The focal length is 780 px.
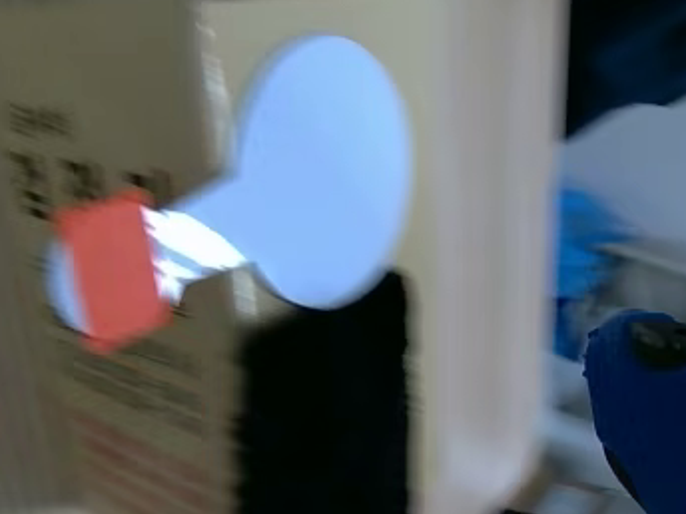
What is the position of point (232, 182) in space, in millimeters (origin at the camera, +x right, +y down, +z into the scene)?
(-26, -17, 184)

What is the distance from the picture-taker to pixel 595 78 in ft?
2.12

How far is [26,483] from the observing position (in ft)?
0.89

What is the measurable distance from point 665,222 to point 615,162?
25.4cm

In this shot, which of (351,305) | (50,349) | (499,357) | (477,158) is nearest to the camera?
(351,305)

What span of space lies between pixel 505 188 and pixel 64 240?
1.333 feet

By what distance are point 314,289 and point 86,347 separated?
3.24 inches

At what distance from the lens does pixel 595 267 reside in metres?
2.09

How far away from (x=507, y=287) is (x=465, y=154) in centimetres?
12.4

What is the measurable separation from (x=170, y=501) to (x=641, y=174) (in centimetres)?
181.3

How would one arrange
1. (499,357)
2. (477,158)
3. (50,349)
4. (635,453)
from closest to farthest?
(635,453) → (50,349) → (477,158) → (499,357)

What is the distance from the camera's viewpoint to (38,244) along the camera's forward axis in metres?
0.24

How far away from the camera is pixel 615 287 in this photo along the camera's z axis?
7.112ft

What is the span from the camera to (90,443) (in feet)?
0.86

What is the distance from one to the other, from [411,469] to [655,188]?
5.899ft

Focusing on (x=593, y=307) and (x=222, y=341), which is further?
(x=593, y=307)

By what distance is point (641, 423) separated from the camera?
0.10 metres

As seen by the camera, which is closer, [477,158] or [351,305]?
[351,305]

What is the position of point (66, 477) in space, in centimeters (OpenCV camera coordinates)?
(-10.3, 8.2, 28.4)

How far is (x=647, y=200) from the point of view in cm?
193.6

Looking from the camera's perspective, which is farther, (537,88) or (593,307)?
(593,307)

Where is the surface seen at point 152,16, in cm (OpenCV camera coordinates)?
(-4.2, -5.3, 17.7)

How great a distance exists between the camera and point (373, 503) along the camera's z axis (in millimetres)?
239
